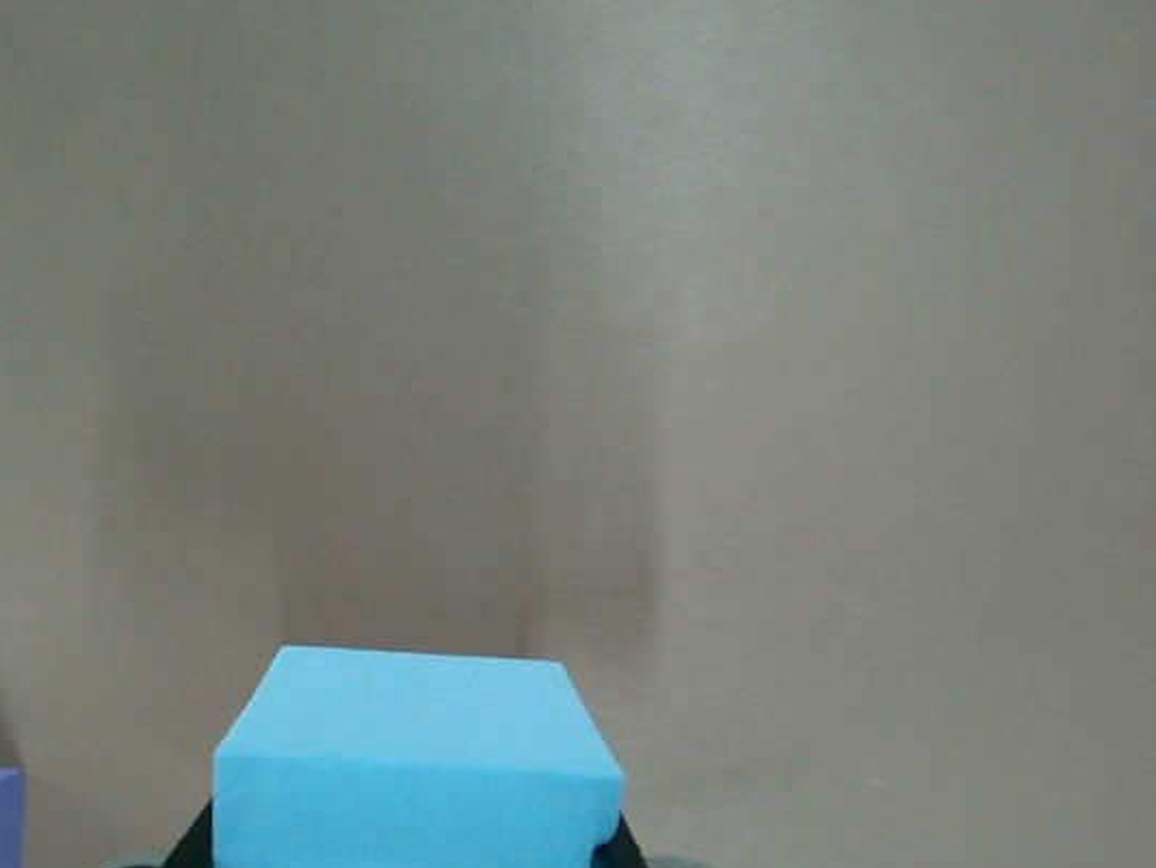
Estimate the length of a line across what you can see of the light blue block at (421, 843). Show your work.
Physical size ≈ 5.5 cm
Opposite edges: (216, 840), (594, 846)
Size in the image = √((594 - 216)² + (846 - 840)²) = 378 px
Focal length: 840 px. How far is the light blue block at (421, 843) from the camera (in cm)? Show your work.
Depth = focal length · physical size / size in the image = 840 · 5.5 / 378 = 12.2 cm
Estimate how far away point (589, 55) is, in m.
0.226
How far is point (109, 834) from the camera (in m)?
0.222
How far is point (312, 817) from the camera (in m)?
0.119
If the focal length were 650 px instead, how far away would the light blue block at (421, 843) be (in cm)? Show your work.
Depth = focal length · physical size / size in the image = 650 · 5.5 / 378 = 9.5 cm
